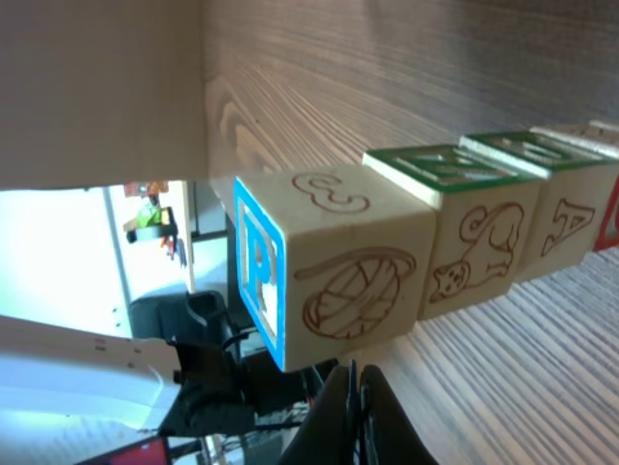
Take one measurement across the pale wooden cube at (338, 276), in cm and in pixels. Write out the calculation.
Real span ≈ 3.8 cm
Endpoints: (328, 166), (346, 350)
Span in pixels = sqrt((346 - 328)^2 + (350 - 166)^2) = 185 px
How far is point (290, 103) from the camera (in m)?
0.428
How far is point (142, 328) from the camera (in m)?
2.642
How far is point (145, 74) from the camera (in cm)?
71.7
